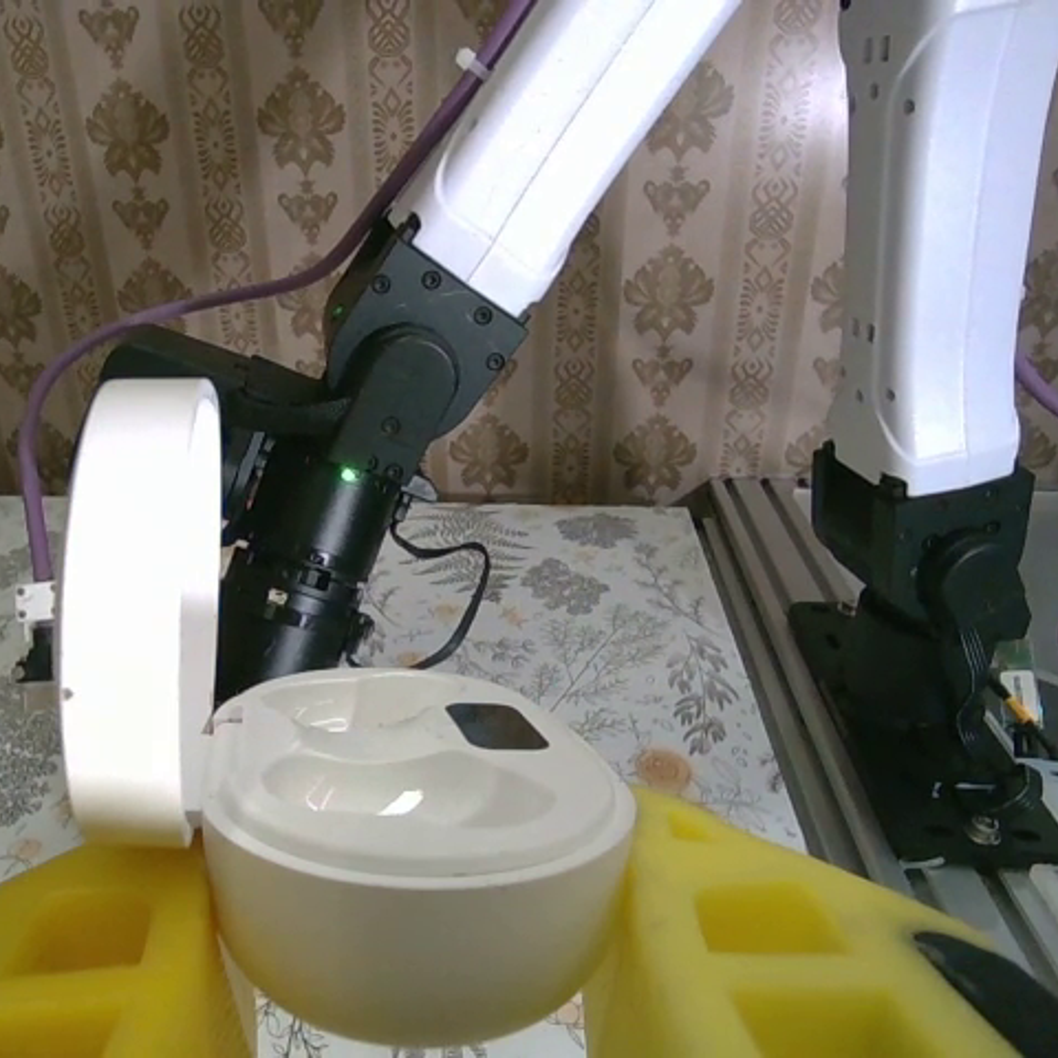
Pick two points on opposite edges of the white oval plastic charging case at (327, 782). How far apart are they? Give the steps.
Actual size ≈ 5.7 cm
Endpoints: (66, 533), (559, 1003)
Size in pixels = √((559 - 66)² + (1003 - 533)²) = 681 px
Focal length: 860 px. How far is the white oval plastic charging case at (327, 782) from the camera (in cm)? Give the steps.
Depth = focal length × actual size / size in pixels = 860 × 5.7 / 681 = 7.2 cm
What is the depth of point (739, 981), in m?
0.06
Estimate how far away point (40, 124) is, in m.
0.68
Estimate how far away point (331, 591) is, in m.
0.34
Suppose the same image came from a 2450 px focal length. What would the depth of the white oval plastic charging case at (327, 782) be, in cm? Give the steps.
Depth = focal length × actual size / size in pixels = 2450 × 5.7 / 681 = 20.5 cm
